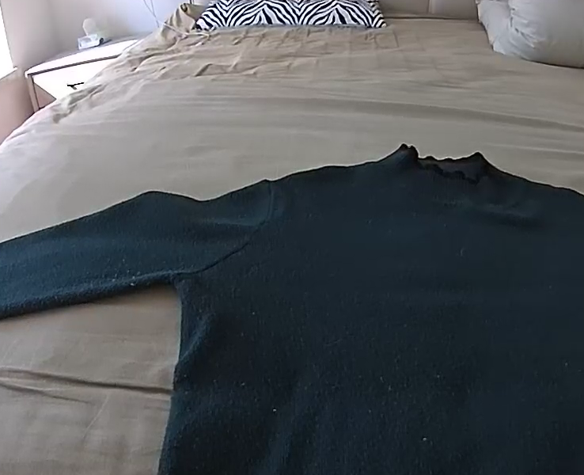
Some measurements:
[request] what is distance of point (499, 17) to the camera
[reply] approximately 51.0 inches
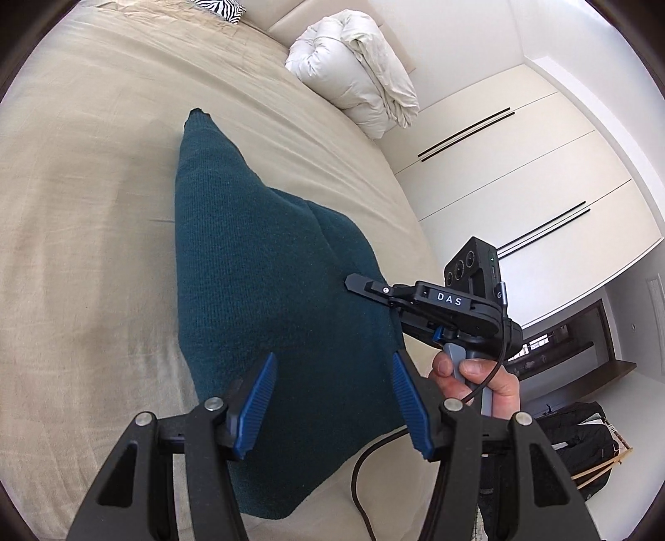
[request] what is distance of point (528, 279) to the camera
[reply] approximately 50.0 inches
